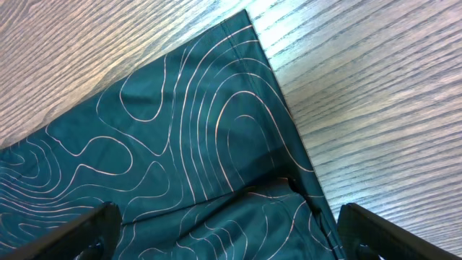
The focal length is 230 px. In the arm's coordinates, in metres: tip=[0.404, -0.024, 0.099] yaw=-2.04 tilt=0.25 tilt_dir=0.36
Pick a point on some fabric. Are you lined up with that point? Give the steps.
Fabric: pixel (178, 146)
Where the gripper would land: (252, 139)
Gap right in the picture ~ -0.067 m
Gap up in the picture ~ -0.012 m
Picture right, in the arm's axes = (cos(yaw), sin(yaw)) = (cos(-2.04), sin(-2.04)) = (-0.452, -0.892)
Picture up, in the arm's axes = (-sin(yaw), cos(yaw)) = (0.892, -0.452)
Move = gap right * picture right + gap up * picture up = -0.067 * (-0.452, -0.892) + (-0.012) * (0.892, -0.452) = (0.020, 0.065) m
Target = tip + move = (0.404, -0.024) + (0.020, 0.065) = (0.424, 0.041) m
Distance to move = sqrt(0.020**2 + 0.065**2) = 0.068 m
Lined up (within 0.02 m)? 0.068 >= 0.02, so no
